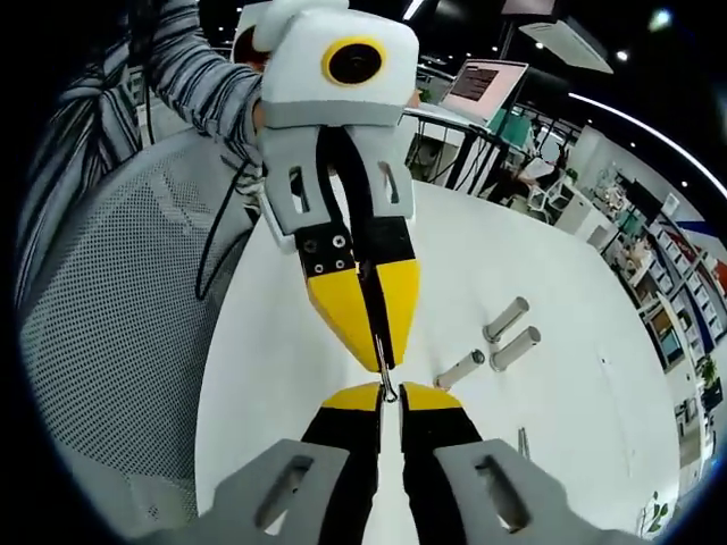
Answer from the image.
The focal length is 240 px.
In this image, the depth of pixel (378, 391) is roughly 10.1 centimeters.
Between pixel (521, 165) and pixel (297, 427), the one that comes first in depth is pixel (297, 427).
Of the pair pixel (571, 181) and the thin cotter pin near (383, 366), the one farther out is pixel (571, 181).
